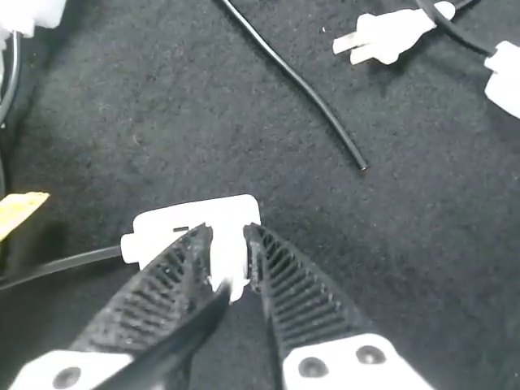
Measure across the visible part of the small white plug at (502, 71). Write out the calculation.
True span: about 2.6 cm
Opposite edges: (502, 42), (502, 108)
Span in pixels = 108 - 42 = 66 px
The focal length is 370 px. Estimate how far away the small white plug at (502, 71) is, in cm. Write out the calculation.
Depth = focal length * true span / span in pixels = 370 * 2.6 / 66 = 14.6 cm
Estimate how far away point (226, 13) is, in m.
0.151
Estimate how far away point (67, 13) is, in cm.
15.1
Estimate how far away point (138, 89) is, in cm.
15.2
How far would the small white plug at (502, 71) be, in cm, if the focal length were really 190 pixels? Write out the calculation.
Depth = focal length * true span / span in pixels = 190 * 2.6 / 66 = 7.5 cm
